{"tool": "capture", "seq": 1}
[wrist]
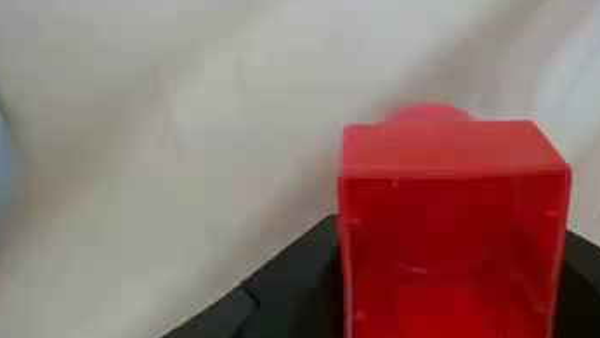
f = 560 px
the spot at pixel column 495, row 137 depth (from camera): 0.082 m
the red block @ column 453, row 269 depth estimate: 0.081 m
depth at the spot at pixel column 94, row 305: 0.158 m
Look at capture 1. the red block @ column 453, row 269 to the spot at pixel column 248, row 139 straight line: 0.079 m
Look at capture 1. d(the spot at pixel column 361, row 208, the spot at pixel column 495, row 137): 0.024 m
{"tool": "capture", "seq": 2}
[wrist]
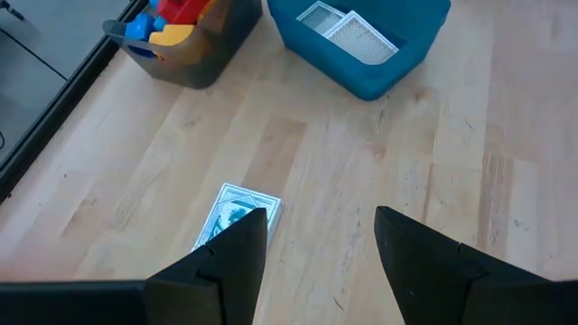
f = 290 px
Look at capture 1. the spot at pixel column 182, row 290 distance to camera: 0.156 m
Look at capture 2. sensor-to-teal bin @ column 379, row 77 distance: 0.301 m
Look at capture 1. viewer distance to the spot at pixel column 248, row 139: 0.148 m
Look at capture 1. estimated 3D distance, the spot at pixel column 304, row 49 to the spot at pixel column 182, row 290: 0.071 m
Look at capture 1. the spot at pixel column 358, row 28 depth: 0.141 m
